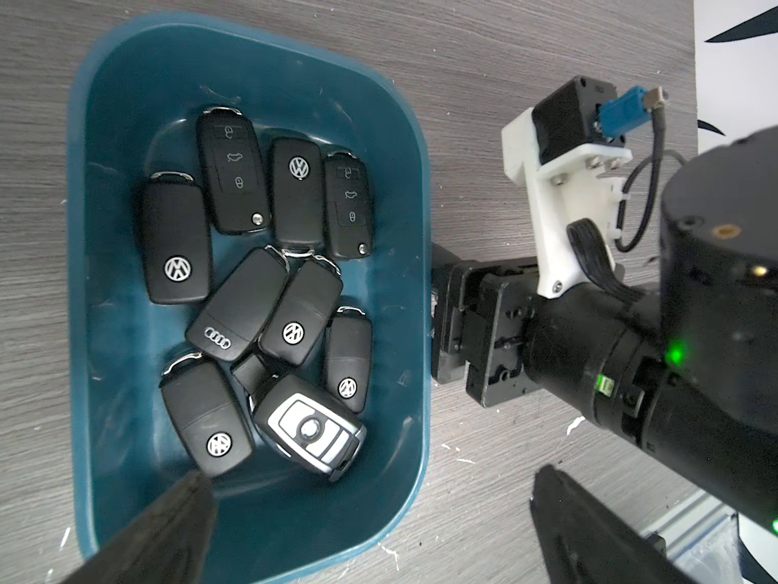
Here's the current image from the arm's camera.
What's the actual width across the black car key at (228, 140) (centimeters)?
Roughly 3.2 cm.
When you look at this picture and think about how far things are from the camera, which would you say is nearer, the black car key at (228, 140) or the teal storage box at (177, 62)?
The teal storage box.
How far would I have to move to get from the black car key at (228, 140) to the teal storage box at (177, 62) in a straight line (centimeters)?
Roughly 3.9 cm.
